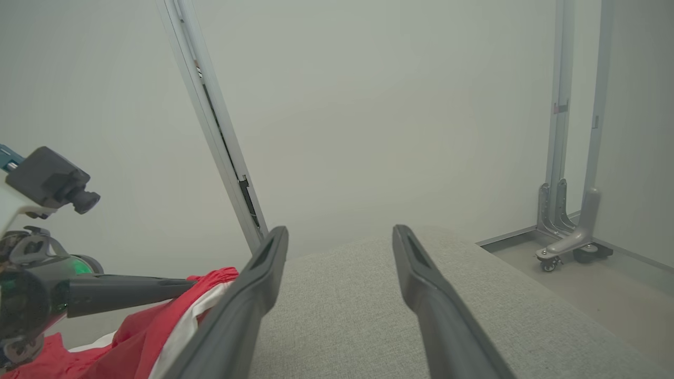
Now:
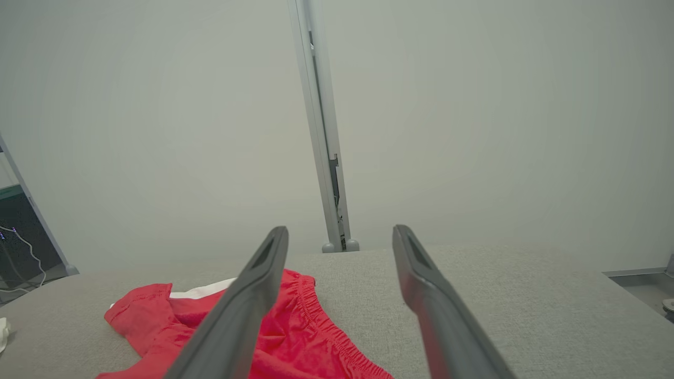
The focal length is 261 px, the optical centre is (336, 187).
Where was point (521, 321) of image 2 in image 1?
[400, 292]
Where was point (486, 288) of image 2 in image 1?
[376, 271]
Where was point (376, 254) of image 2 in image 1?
[289, 263]
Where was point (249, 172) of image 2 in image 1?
[154, 206]
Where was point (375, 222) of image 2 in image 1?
[295, 233]
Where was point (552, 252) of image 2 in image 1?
[431, 230]
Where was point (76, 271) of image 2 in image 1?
out of view
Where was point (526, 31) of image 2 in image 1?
[392, 50]
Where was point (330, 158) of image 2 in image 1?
[240, 179]
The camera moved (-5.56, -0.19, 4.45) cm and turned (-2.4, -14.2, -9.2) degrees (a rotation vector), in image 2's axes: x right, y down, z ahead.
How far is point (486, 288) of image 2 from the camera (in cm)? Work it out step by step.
Match in image 1: (376, 271)
Lens distortion: small
Corrected for the turn = (376, 271) rotated by (2.4, 14.2, 9.2) degrees = (431, 275)
Disparity in x = 431 - 486 = -55 px
Pixels from centre = 431 - 336 = 95 px
Depth = (focal length * move right - pixels from centre * move ahead) / disparity = (261 * (-5.56) - 95 * 4.45) / (-55) = (-1451.16 - 422.75) / (-55) = -1873.91 / (-55) = 34.1 cm
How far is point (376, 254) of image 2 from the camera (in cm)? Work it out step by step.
Match in image 1: (289, 263)
Lens distortion: small
Corrected for the turn = (289, 263) rotated by (2.4, 14.2, 9.2) degrees = (344, 247)
Disparity in x = 344 - 376 = -32 px
Pixels from centre = 344 - 336 = 8 px
Depth = (focal length * move right - pixels from centre * move ahead) / disparity = (261 * (-5.56) - 8 * 4.45) / (-32) = (-1451.16 - 35.6) / (-32) = -1486.76 / (-32) = 46.5 cm
